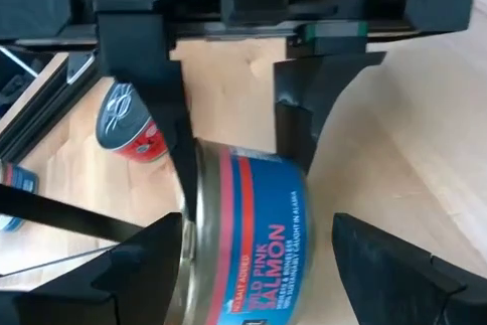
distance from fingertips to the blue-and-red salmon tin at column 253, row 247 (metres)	0.008
